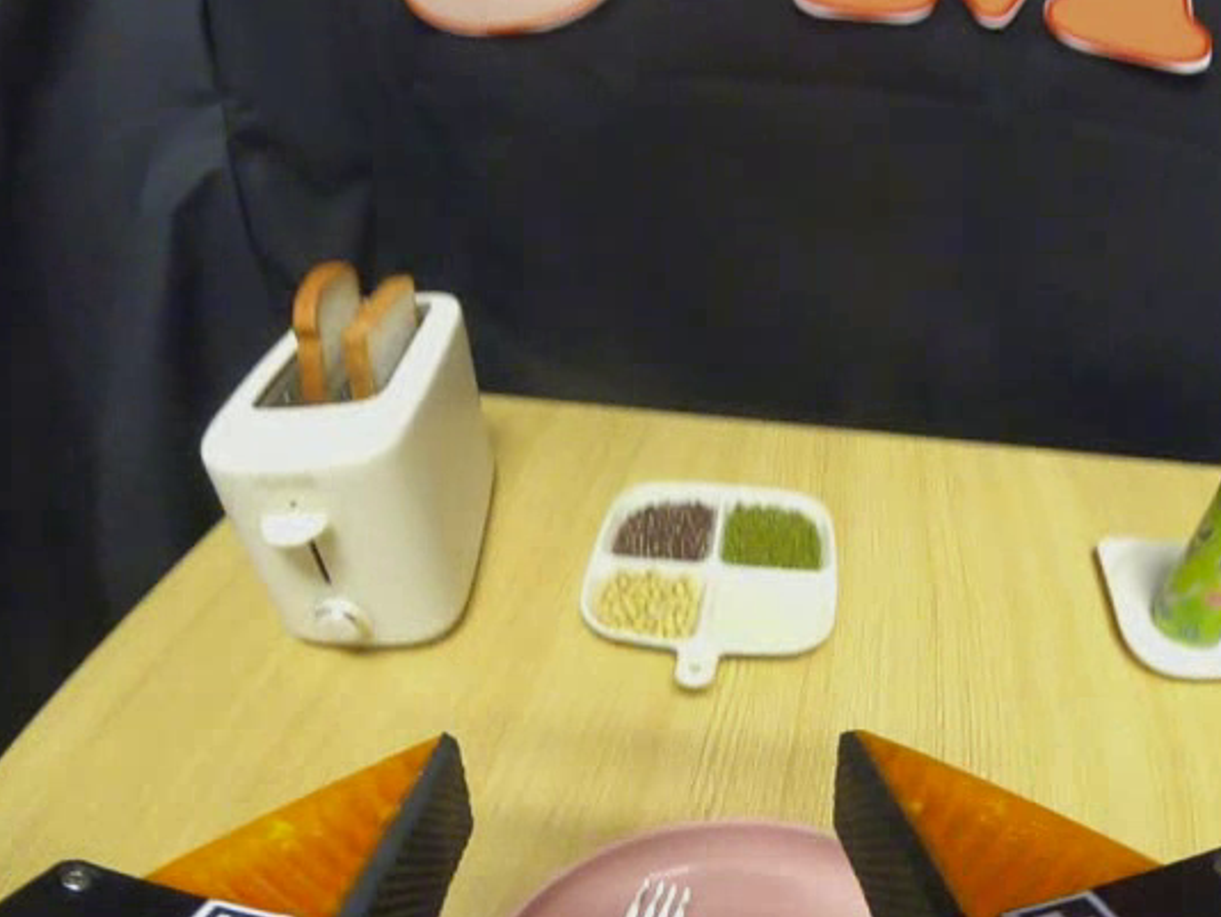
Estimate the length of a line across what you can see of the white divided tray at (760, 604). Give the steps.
True span ≈ 16.2 cm
Edges: (583, 576), (836, 597)
Span in the image = √((836 - 583)² + (597 - 576)²) = 254 px
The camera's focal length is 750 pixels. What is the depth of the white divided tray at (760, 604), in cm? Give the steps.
Distance = focal length · true span / span in the image = 750 · 16.2 / 254 = 47.8 cm
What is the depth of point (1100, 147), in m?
0.49
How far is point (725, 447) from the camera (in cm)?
64.9
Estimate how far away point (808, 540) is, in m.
0.51
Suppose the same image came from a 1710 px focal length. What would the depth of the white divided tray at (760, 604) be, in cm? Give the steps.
Distance = focal length · true span / span in the image = 1710 · 16.2 / 254 = 109.1 cm
